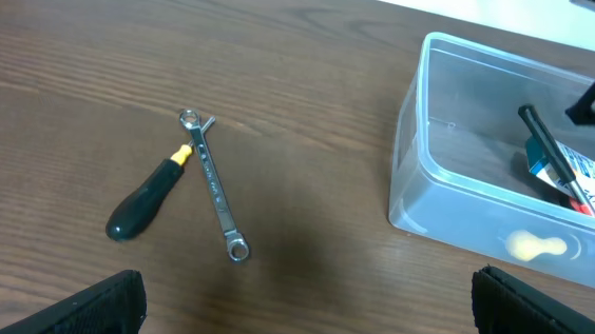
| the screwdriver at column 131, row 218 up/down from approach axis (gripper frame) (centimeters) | 8 down |
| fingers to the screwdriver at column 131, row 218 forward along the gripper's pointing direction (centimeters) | 14 |
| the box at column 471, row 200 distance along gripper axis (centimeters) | 12 |
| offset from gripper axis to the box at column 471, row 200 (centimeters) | 11 right, then 5 down |
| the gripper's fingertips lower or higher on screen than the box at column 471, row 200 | lower |
